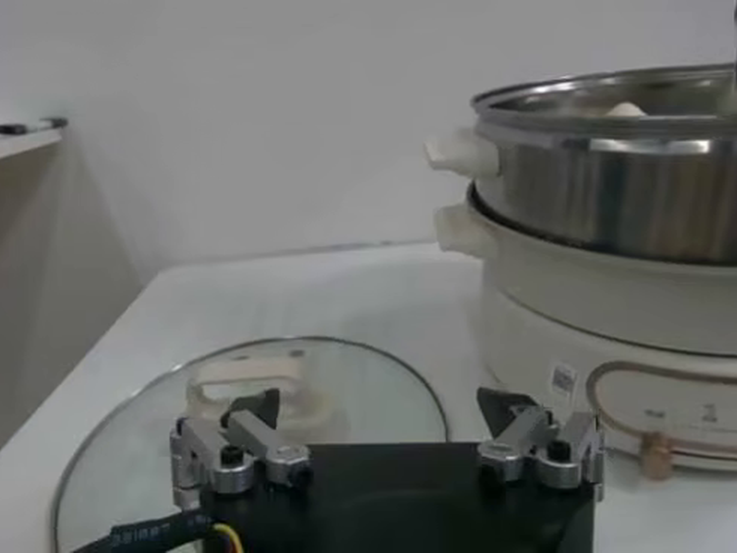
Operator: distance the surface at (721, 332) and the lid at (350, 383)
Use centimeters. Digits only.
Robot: 26.5
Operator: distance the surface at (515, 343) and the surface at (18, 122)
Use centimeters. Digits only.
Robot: 68.0
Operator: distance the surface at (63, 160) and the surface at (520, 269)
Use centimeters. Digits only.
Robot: 62.8
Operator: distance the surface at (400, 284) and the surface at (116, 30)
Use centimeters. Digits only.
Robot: 46.6
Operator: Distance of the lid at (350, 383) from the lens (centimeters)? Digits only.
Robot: 42.3
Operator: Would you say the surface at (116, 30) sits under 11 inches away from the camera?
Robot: No.
